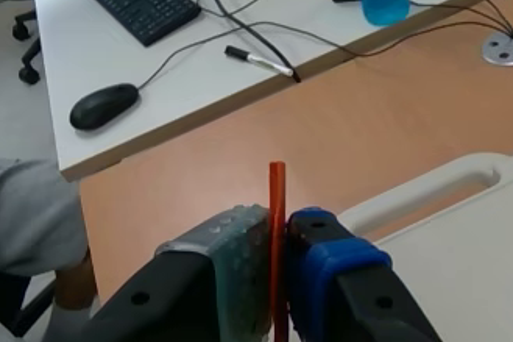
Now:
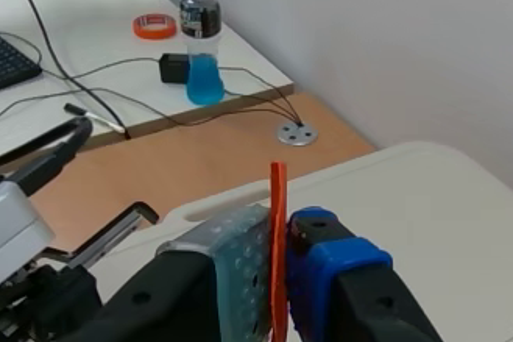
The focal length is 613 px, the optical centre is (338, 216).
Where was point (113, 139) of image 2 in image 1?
[280, 85]
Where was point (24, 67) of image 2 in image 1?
[182, 9]
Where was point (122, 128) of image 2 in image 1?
[289, 70]
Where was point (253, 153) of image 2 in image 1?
[452, 83]
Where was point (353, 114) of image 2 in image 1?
out of view
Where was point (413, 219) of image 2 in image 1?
out of view
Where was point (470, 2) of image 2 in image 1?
out of view
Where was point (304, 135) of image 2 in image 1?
out of view
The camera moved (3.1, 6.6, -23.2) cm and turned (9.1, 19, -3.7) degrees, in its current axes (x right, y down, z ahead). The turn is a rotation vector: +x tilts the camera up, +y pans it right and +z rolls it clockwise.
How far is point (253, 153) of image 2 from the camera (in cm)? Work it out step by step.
Same point in image 1: (452, 83)
Lens distortion: small
Without the rotation = (452, 83) rotated by (-9.1, -19, 3.7) degrees = (251, 185)
Shift in y = 185 - 153 = 32 px
Pixels from centre = 185 - 216 = -31 px
Depth = (focal length * move down - pixels from centre * move ahead) / shift = (613 * 6.6 - (-31) * (-23.2)) / 32 = (4045.8 - 719.2) / 32 = 3326.6 / 32 = 104.0 cm
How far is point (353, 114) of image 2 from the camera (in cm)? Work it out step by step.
Same point in image 1: out of view, so can't triangulate
Depth ~ 111.1 cm
